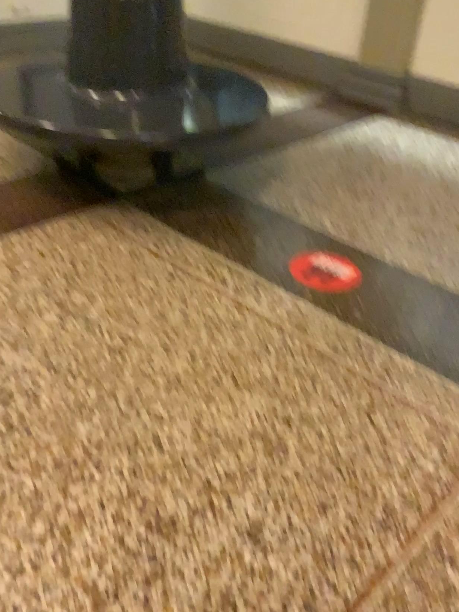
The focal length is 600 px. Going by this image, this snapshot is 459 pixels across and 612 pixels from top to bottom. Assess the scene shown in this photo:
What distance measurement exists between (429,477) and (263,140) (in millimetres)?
2673

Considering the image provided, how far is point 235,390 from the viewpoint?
1.85 metres

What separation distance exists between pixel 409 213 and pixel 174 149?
1.26 metres

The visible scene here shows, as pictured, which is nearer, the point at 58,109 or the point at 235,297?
the point at 235,297

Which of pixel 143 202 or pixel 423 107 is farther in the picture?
pixel 423 107

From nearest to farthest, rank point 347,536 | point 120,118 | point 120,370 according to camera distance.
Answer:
point 347,536 < point 120,370 < point 120,118

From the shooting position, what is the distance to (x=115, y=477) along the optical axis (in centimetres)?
154

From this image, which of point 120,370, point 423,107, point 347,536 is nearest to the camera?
point 347,536

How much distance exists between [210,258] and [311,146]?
1629mm

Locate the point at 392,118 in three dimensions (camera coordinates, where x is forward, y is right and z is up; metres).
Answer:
(4.39, 1.20, 1.37)

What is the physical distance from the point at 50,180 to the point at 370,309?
1.76m

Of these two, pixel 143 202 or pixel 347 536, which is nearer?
pixel 347 536

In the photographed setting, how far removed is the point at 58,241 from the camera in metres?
2.54

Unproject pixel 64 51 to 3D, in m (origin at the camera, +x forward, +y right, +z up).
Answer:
(3.45, -0.94, 1.45)

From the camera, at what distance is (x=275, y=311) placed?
87.5 inches

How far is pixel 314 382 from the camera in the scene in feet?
6.25

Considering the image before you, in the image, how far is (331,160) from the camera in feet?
11.8

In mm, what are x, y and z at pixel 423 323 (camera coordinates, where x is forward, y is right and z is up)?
(2217, 723, -64)

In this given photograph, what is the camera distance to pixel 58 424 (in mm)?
1684

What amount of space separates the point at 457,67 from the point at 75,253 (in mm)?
3089

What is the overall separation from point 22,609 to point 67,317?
1.05m

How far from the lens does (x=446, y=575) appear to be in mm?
1369

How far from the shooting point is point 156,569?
1.33 meters
